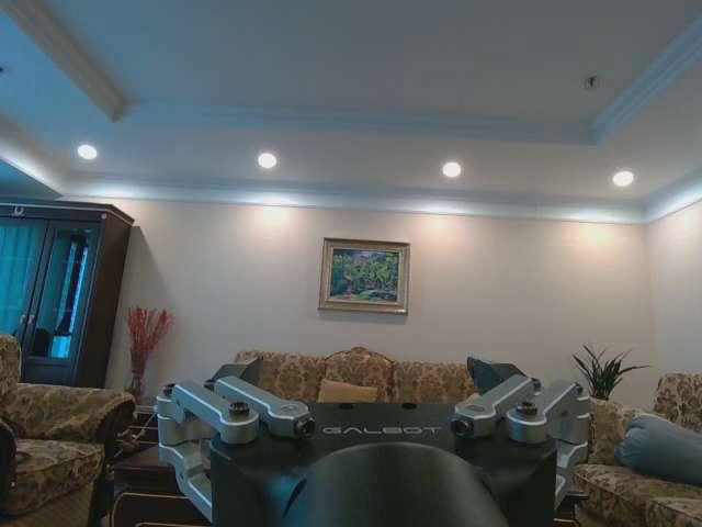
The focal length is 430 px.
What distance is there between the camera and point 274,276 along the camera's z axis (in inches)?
151.95

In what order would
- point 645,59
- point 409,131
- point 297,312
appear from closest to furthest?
point 645,59 < point 409,131 < point 297,312

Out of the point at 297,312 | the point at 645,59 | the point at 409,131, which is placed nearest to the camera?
the point at 645,59

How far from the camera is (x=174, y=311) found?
377.5 centimetres

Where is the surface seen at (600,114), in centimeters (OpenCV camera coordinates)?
(174.3, -104.7, 291.8)

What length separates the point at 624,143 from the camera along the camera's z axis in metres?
3.05

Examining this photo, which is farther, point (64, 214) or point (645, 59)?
point (64, 214)

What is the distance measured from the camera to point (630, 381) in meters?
3.66

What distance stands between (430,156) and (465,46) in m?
1.11

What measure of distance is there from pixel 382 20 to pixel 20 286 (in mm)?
3418

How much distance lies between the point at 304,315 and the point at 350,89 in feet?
6.25

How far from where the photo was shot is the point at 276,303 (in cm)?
380.1

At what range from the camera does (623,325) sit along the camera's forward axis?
3.78m

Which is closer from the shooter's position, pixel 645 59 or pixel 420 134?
pixel 645 59

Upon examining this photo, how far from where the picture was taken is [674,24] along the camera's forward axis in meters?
2.14

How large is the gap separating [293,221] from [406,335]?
145.3 cm

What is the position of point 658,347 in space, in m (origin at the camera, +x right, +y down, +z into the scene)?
(2.723, 0.700, 3.709)

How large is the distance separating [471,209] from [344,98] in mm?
1714

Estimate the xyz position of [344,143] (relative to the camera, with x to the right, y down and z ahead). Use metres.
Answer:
(-0.011, -0.952, 3.299)

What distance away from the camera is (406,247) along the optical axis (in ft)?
12.79

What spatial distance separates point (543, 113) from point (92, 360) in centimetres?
390.4

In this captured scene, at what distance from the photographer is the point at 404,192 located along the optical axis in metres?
4.03

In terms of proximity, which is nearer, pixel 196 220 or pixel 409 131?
pixel 409 131
